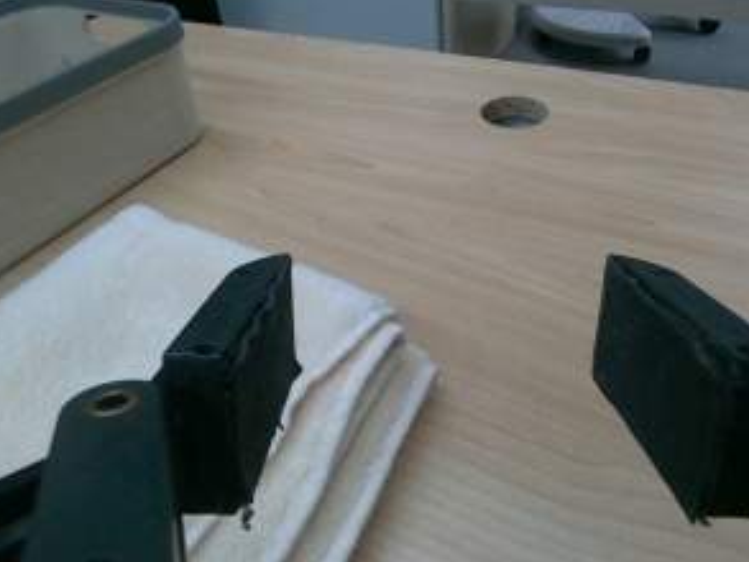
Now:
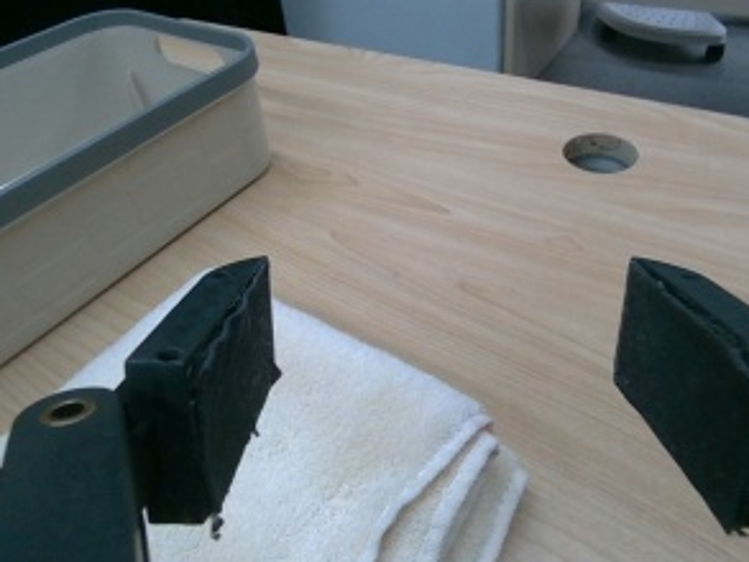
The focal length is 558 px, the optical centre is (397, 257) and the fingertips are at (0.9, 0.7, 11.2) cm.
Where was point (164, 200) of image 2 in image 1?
[93, 161]
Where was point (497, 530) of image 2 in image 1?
[405, 413]
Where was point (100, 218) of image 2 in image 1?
[25, 174]
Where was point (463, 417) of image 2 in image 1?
[369, 311]
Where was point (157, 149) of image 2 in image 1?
[81, 108]
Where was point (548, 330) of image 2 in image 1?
[463, 258]
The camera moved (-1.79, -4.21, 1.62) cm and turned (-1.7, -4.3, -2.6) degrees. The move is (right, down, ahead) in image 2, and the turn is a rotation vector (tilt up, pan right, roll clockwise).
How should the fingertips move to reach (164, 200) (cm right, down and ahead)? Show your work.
In image 1: (93, 161)
Lens distortion: small
Without the rotation = (93, 161) rotated by (1.7, 4.3, 2.6) degrees = (149, 135)
Disparity in y = 135 - 200 = -65 px
Pixels from centre = 135 - 257 = -122 px
Depth = (focal length * move down - pixels from centre * move ahead) / disparity = (558 * (-4.21) - (-122) * 1.62) / (-65) = (-2349.18 - (-197.64)) / (-65) = -2151.54 / (-65) = 33.1 cm
Right of the camera = (x - centre x) * depth / focal length = (164 - 397) * 33.1 / 558 = -13.8 cm
Down from the camera = (y - centre y) * depth / focal length = (200 - 257) * 33.1 / 558 = -3.4 cm
Offset = (right, down, depth) - fingertips = (-13.8, -3.4, 33.1) - (0.9, 0.7, 11.2) = (-14.7, -4.1, 21.9) cm
Between the fingers? no
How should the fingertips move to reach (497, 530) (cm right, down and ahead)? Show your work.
In image 1: (405, 413)
Lens distortion: small
Without the rotation = (405, 413) rotated by (1.7, 4.3, 2.6) degrees = (440, 397)
Disparity in y = 397 - 530 = -133 px
Pixels from centre = 397 - 257 = 140 px
Depth = (focal length * move down - pixels from centre * move ahead) / disparity = (558 * (-4.21) - 140 * 1.62) / (-133) = (-2349.18 - 226.8) / (-133) = -2575.98 / (-133) = 19.4 cm
Right of the camera = (x - centre x) * depth / focal length = (497 - 397) * 19.4 / 558 = 3.5 cm
Down from the camera = (y - centre y) * depth / focal length = (530 - 257) * 19.4 / 558 = 9.5 cm
Offset = (right, down, depth) - fingertips = (3.5, 9.5, 19.4) - (0.9, 0.7, 11.2) = (2.6, 8.8, 8.2) cm
Between the fingers? no
